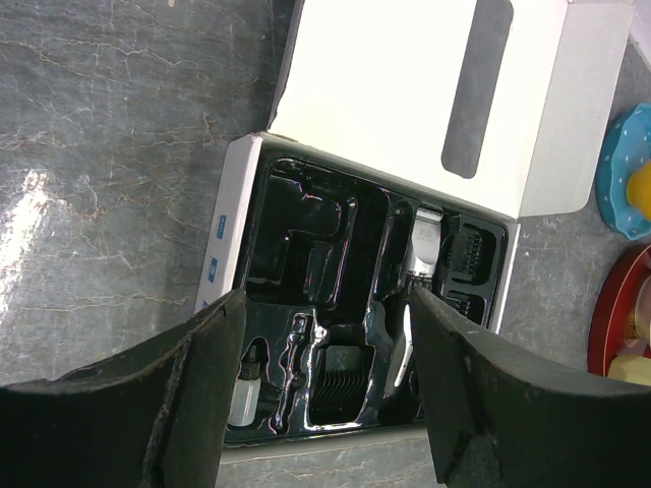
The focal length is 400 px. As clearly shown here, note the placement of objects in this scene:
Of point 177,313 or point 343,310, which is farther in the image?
point 343,310

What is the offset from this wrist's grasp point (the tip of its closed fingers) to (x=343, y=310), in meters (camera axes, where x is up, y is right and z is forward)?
(-0.031, 0.011, 0.155)

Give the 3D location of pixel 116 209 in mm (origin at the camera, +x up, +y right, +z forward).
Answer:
(23, -139, 256)

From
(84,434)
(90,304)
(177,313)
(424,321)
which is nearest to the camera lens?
(84,434)

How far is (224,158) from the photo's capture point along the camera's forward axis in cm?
28.7

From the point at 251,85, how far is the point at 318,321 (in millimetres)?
178

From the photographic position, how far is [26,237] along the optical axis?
0.23 metres

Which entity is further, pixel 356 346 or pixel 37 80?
pixel 356 346

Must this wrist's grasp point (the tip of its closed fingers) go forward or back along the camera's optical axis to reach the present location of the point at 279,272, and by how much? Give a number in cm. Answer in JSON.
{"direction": "forward", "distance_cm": 14.1}

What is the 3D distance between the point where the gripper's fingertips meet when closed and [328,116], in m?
0.15

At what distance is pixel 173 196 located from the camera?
27.2 centimetres

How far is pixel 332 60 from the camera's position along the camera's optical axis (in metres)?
0.25

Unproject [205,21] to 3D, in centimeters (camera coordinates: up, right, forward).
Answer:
(15.3, -8.5, 26.9)

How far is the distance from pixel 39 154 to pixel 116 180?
0.138 feet

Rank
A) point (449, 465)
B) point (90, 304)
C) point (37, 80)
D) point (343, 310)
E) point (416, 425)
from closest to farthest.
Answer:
point (449, 465), point (37, 80), point (90, 304), point (343, 310), point (416, 425)

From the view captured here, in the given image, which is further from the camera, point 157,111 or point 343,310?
point 343,310

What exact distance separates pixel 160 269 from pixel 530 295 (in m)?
0.44

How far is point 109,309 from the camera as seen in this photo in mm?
260

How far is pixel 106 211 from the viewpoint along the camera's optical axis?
0.25 metres

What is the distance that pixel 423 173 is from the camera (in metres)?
0.30

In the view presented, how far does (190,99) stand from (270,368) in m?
0.19

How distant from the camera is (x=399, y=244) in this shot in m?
0.32

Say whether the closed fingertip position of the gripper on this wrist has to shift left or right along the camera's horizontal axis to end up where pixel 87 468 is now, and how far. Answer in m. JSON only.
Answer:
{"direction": "left", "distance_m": 0.034}

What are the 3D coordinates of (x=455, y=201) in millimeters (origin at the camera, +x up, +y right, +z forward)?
(37, 106, 340)

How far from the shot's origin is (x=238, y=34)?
0.923ft

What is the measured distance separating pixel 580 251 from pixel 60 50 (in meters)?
0.62

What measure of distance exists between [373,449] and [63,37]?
41.8 cm
